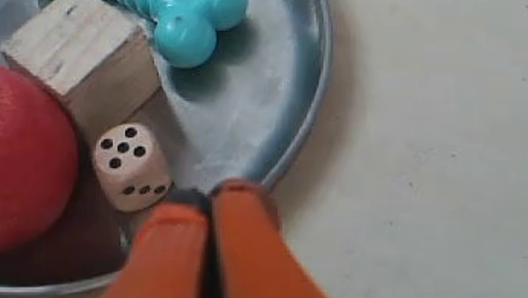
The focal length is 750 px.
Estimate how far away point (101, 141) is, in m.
0.335
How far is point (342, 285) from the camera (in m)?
0.306
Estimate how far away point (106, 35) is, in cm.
34.8
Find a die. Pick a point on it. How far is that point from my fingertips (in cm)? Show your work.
Where the fingertips would meet: pixel (210, 245), depth ≈ 12.0 cm
Die: pixel (130, 164), depth ≈ 32.4 cm
Ahead = object depth - fingertip depth = 32.4 - 12.0 = 20.4 cm
Right of the fingertips ≈ -3.6 cm
Down from the fingertips ≈ 1.9 cm
Total distance = √(ahead² + right² + down²) = √(20.4² + (-3.6)² + 1.9²) = 20.8 cm
